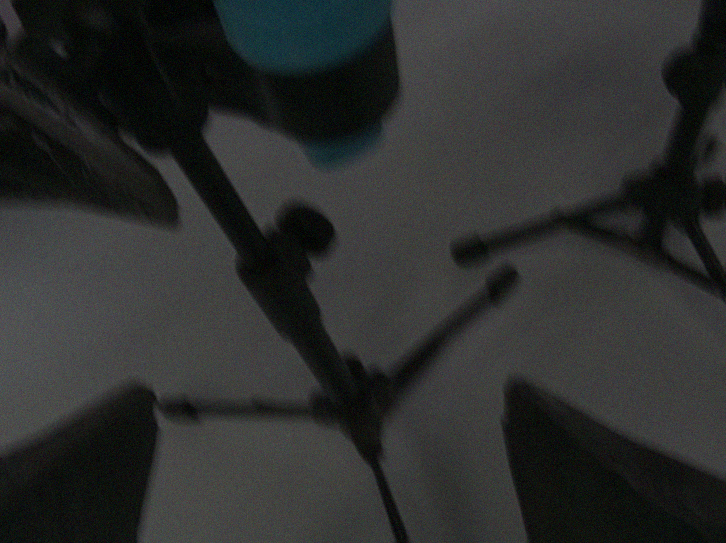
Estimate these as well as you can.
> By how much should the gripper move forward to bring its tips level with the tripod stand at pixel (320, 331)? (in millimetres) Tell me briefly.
72 millimeters along the approach axis.
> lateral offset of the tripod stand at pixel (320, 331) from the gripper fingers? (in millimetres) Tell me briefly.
It's 3 millimeters left.
